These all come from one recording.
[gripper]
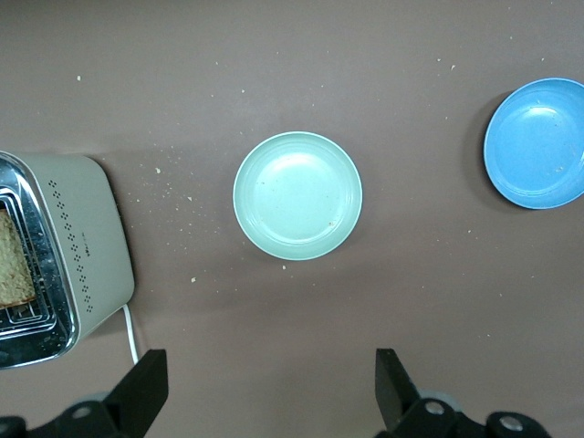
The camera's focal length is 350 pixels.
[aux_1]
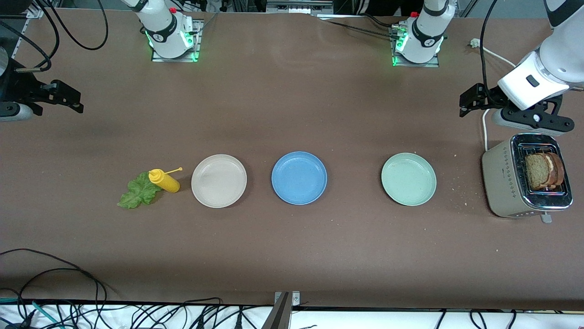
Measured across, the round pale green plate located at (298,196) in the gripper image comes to 7.8 in.
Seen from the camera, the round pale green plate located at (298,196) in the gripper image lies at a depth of 22.0 in.
